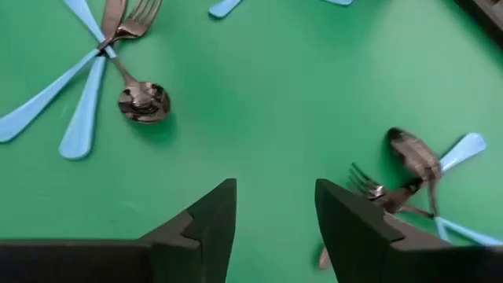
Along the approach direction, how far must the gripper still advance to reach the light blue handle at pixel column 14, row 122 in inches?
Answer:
approx. 3.9 in
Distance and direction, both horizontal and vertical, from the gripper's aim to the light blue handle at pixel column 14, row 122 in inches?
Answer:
left by 8.0 in; up by 0.0 in
